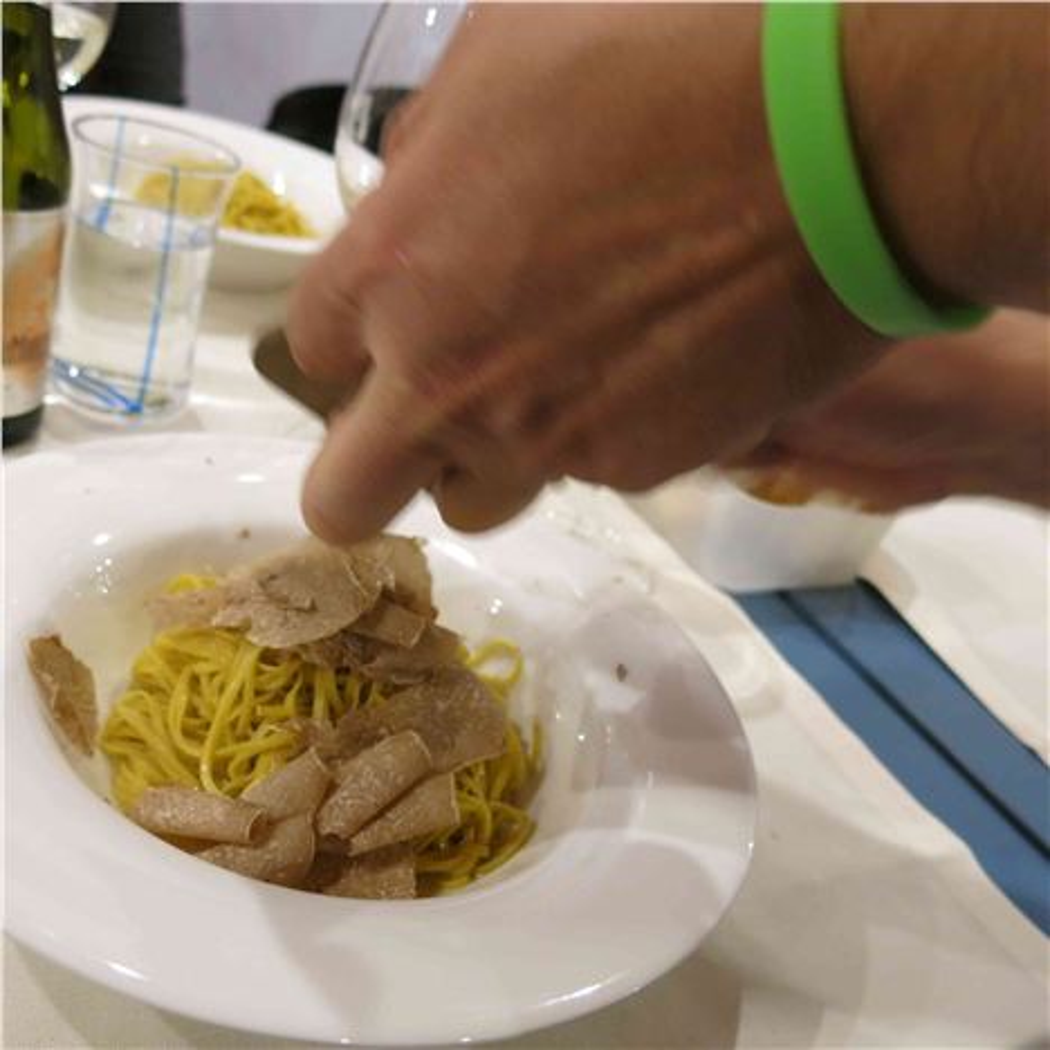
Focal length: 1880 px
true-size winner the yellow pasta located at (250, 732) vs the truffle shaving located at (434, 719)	the yellow pasta
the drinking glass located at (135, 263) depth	67.0cm
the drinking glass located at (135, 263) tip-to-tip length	10.7cm
